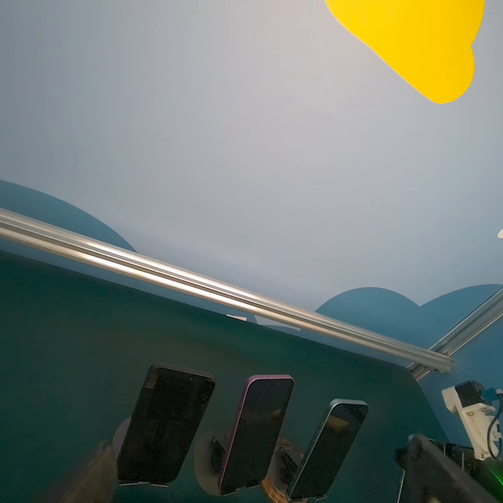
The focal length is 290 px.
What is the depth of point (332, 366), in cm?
67.9
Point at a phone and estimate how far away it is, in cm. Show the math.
Pixel: (268, 391)
Opposite edges: (236, 489), (273, 375)
Apparent size = √((273 - 236)² + (489 - 375)²) = 120 px
Actual size ≈ 14.2 cm
Depth = focal length × actual size / apparent size = 290 × 14.2 / 120 = 34.3 cm
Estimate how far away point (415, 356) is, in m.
0.741
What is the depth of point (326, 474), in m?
0.379
